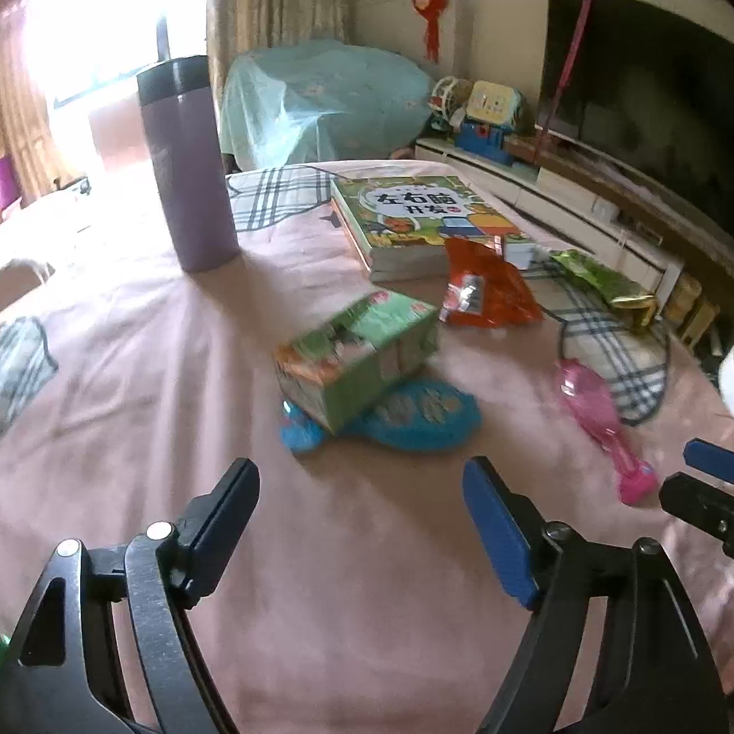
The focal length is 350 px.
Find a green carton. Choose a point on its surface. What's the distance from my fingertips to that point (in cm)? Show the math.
Where the fingertips would meet: at (356, 462), depth ≈ 13.1 cm
Green carton: at (357, 354), depth ≈ 16.5 cm
Ahead = object depth - fingertip depth = 16.5 - 13.1 = 3.4 cm
Right of the fingertips ≈ 0.0 cm
Down from the fingertips ≈ -4.3 cm
Total distance = √(ahead² + right² + down²) = √(3.4² + 0.0² + (-4.3)²) = 5.5 cm
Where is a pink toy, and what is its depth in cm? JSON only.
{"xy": [601, 424], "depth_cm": 17.2}
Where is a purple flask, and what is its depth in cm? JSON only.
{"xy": [191, 170], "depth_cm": 22.3}
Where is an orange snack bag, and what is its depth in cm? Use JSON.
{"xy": [481, 288], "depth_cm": 22.4}
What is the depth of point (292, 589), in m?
0.129
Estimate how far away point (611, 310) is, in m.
0.249
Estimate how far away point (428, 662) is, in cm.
10.6
